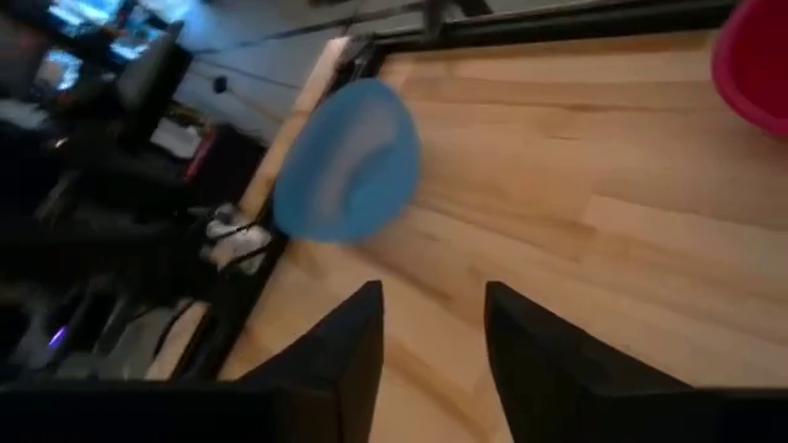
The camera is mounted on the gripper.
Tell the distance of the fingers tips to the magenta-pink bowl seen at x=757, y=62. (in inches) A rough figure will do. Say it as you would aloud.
nine inches
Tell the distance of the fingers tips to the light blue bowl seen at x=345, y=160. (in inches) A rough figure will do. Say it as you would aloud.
fourteen inches
